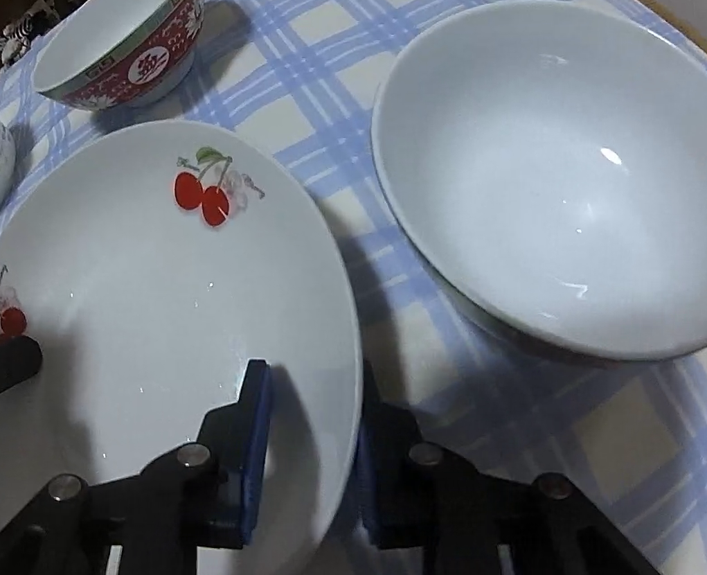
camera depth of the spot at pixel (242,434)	0.09 m.
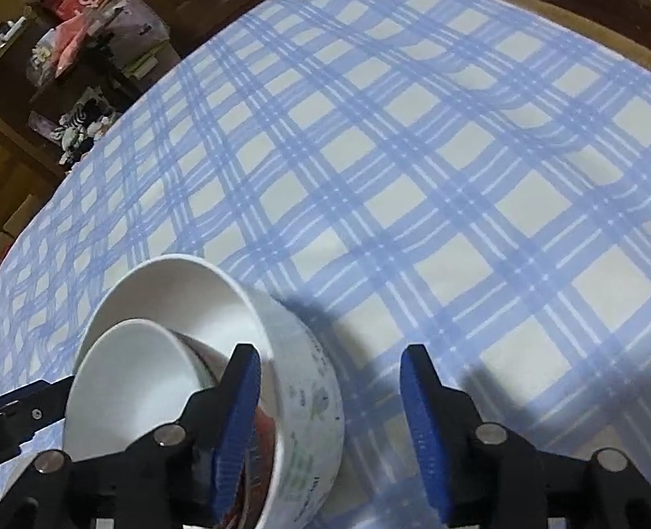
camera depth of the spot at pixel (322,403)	0.16 m.
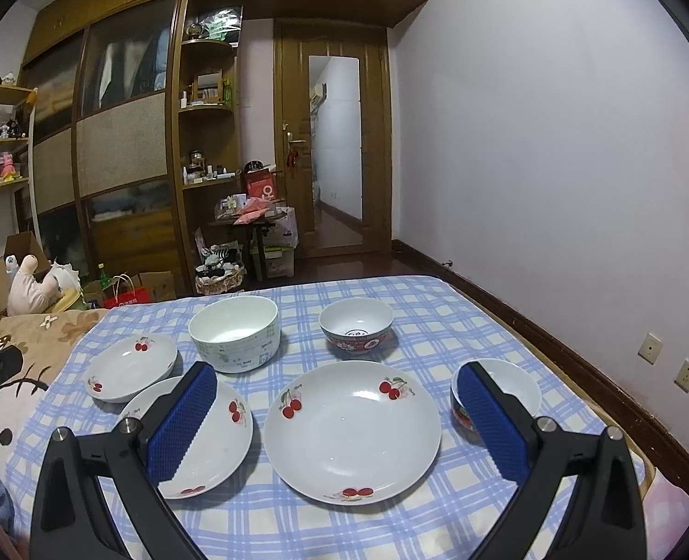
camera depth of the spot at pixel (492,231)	1.31 m.
